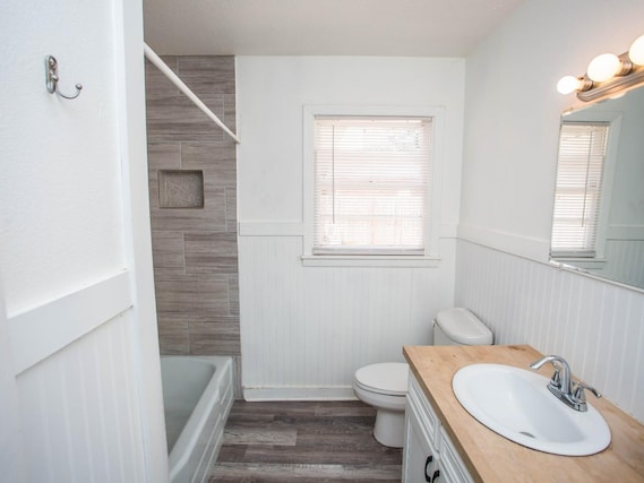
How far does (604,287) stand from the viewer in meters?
1.06

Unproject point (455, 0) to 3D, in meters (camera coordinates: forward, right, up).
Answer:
(1.47, 0.65, 1.18)

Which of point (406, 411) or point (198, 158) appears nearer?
point (406, 411)

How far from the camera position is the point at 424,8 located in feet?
5.01

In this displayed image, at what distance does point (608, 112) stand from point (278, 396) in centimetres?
241

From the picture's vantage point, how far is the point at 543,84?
135 cm

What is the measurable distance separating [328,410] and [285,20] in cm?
251

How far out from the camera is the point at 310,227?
215 cm

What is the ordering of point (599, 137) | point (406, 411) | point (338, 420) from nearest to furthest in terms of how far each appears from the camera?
point (599, 137)
point (406, 411)
point (338, 420)

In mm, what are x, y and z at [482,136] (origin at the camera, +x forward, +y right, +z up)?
(1847, 982, 645)

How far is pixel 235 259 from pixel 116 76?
1538mm

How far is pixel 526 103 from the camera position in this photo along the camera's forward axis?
1455 mm

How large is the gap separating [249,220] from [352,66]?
4.21ft

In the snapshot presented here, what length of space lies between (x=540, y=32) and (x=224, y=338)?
8.35ft

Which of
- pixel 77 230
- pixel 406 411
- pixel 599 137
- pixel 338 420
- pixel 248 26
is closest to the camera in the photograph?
pixel 77 230

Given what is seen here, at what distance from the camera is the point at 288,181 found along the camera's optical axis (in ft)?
6.94

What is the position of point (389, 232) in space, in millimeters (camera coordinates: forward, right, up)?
(2212, 498, 66)

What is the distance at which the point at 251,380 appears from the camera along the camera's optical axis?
2247 mm

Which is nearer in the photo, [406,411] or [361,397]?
[406,411]

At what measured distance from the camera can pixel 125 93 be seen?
74 centimetres

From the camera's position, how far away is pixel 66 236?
584 millimetres

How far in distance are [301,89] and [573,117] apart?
1.53 m

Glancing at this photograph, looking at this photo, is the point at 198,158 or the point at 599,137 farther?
the point at 198,158
